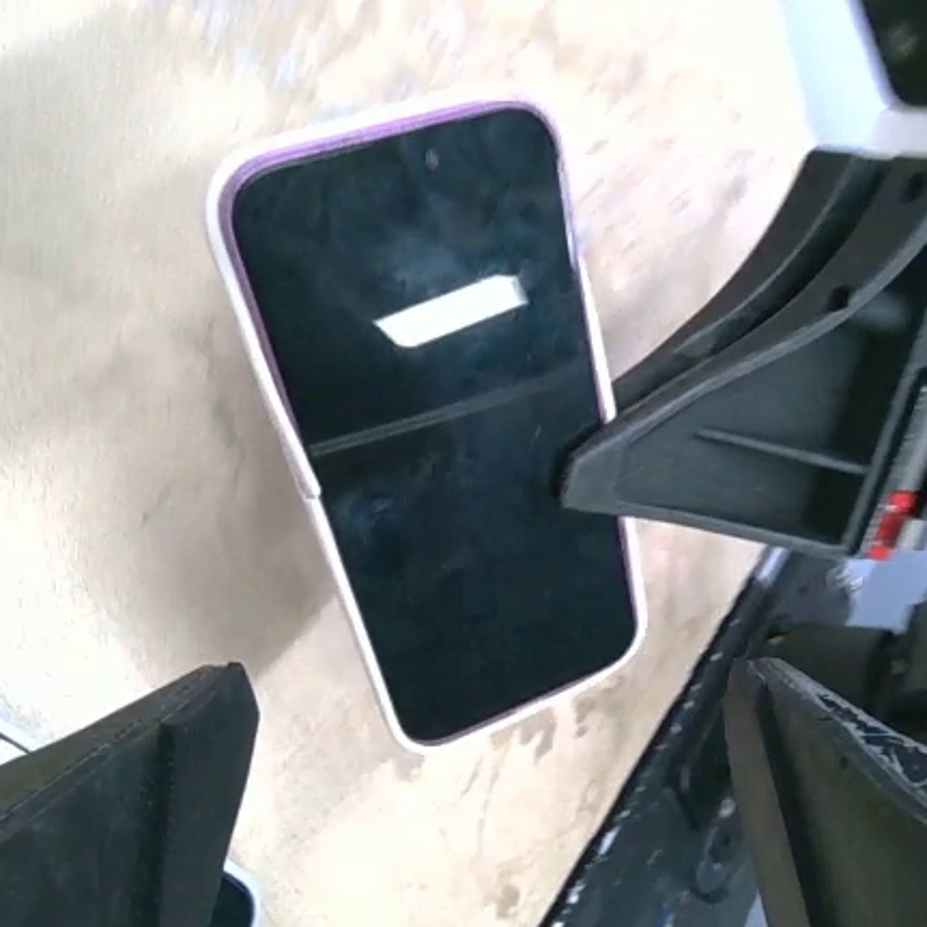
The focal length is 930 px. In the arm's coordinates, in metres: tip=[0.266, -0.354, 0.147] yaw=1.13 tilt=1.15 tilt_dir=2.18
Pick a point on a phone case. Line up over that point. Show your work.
Phone case: at (396, 119)
Going straight down, the gripper lands at: (113, 649)
Error right in the picture ≈ 0.004 m
Error up in the picture ≈ 0.107 m
Picture right, in the arm's axes = (cos(yaw), sin(yaw)) = (cos(1.13), sin(1.13)) = (0.427, 0.904)
Picture up, in the arm's axes = (-sin(yaw), cos(yaw)) = (-0.904, 0.427)
Move = error right × picture right + error up × picture up = 0.004 × (0.427, 0.904) + 0.107 × (-0.904, 0.427) = (-0.095, 0.049) m
Goal = tip + move = (0.266, -0.354) + (-0.095, 0.049) = (0.171, -0.305) m
Length of the move = √((-0.095)² + 0.049²) = 0.107 m
Lined up before moving (within 0.02 m)? 0.107 ≥ 0.02, so no
